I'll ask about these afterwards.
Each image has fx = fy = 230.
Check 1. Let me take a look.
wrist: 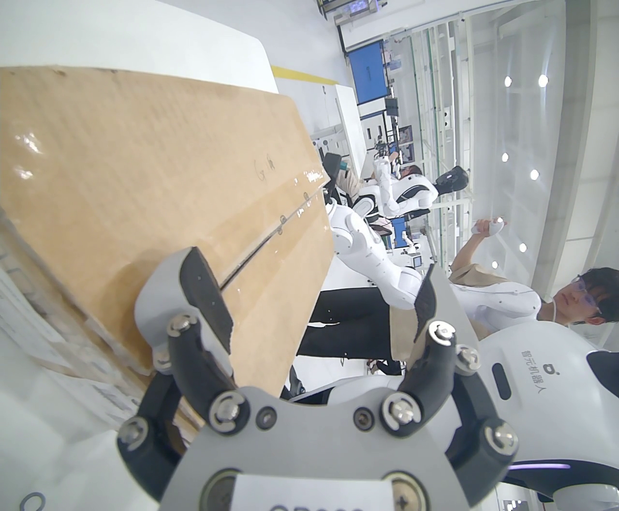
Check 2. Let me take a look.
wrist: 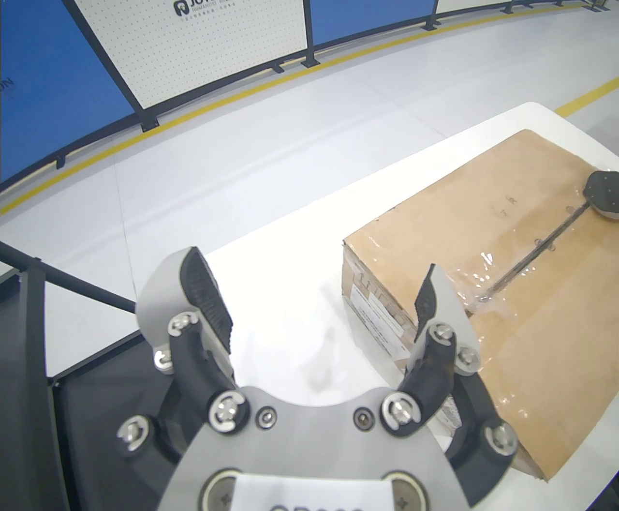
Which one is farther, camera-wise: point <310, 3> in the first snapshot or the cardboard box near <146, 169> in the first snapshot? point <310, 3> in the first snapshot
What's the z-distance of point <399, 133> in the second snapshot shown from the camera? 59.4 in
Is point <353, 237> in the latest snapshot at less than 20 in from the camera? yes
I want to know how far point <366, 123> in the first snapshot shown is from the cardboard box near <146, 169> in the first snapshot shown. 118.4 in
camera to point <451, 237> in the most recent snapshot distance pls 8.6 in
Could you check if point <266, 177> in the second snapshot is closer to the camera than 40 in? no
